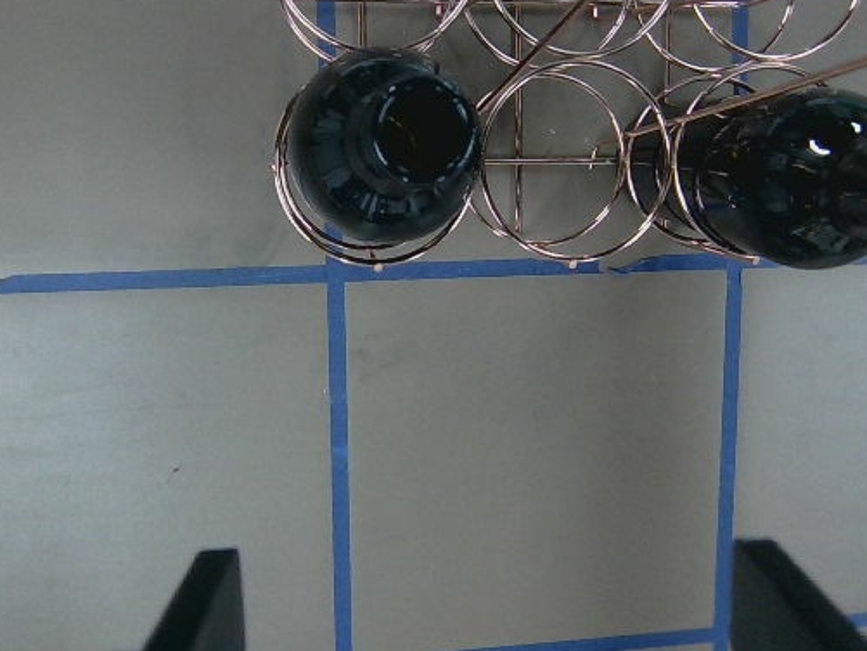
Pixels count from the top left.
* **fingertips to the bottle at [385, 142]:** 9.7 centimetres
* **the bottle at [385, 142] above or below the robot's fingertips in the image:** above
